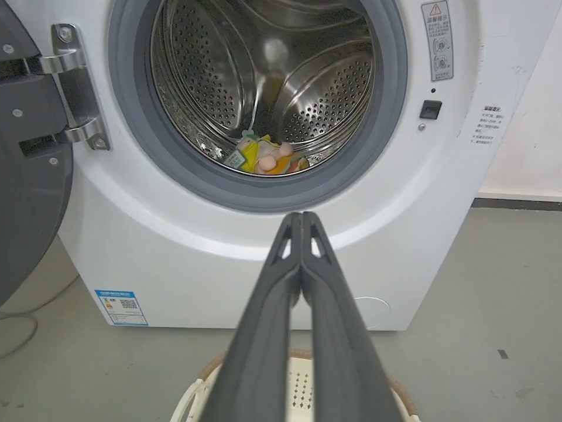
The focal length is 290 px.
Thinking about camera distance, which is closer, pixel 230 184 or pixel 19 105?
pixel 19 105

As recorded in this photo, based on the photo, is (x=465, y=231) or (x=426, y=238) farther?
(x=465, y=231)

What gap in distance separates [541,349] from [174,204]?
810 millimetres

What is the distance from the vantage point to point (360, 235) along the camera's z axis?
0.43 meters

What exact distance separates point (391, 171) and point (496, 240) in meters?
0.73

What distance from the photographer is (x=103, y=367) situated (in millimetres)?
563

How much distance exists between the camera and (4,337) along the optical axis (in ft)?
1.99

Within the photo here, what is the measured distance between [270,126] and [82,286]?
1.909 ft

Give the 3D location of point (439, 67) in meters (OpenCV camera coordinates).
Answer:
(0.180, -0.164, 0.304)

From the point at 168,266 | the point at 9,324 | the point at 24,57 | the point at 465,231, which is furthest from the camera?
the point at 465,231

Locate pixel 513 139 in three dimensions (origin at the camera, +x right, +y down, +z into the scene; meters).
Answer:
(0.753, -0.231, 0.845)

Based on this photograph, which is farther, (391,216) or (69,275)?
(69,275)

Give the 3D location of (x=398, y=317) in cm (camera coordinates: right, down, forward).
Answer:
(23.6, 21.6, 55.8)

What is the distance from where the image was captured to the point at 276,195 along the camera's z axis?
42.8 cm

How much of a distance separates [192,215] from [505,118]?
1.450ft

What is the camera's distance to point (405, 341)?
0.59 metres

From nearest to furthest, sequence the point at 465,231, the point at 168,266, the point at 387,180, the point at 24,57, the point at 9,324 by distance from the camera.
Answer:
the point at 24,57 < the point at 387,180 < the point at 168,266 < the point at 9,324 < the point at 465,231

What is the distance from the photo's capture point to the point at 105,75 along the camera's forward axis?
335mm

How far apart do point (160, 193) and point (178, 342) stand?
13.48 inches

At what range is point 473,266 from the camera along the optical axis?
0.77 metres

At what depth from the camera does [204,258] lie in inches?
18.57

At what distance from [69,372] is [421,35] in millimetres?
778

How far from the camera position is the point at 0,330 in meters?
0.62
